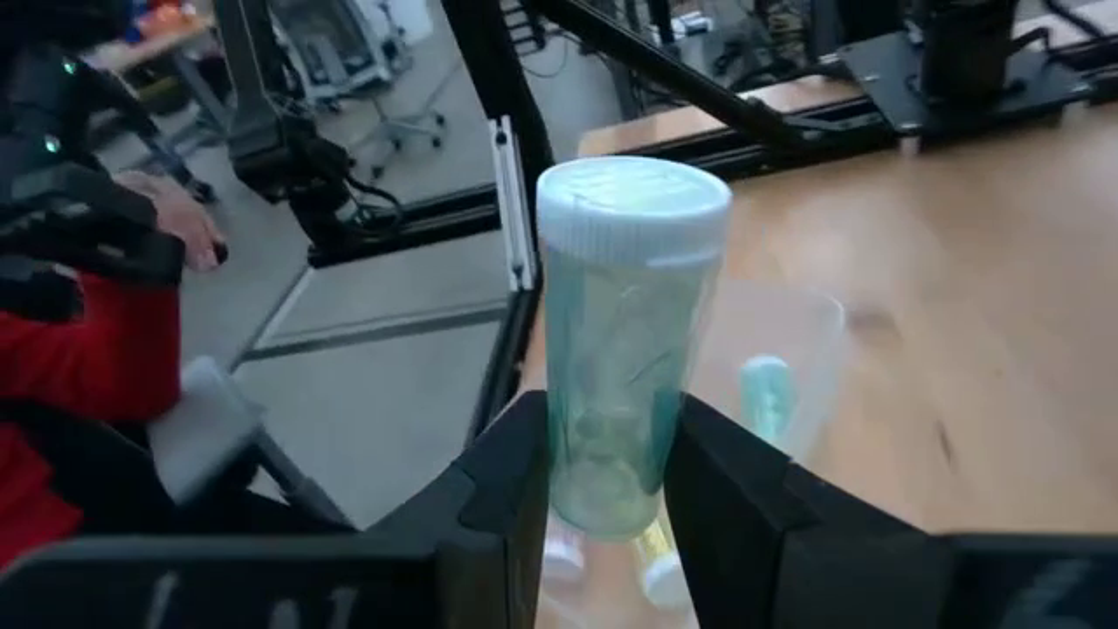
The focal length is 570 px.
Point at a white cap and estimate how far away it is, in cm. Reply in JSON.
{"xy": [634, 210], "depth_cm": 7.2}
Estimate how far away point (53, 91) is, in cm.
34.5
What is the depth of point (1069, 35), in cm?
46.4
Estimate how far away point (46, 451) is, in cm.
53.5
